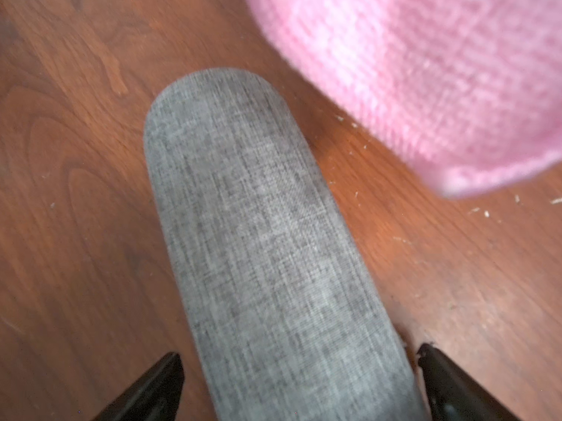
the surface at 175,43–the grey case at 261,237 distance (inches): 4.9
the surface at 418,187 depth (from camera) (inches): 4.3
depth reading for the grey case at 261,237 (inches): 3.3
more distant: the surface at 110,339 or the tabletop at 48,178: tabletop at 48,178
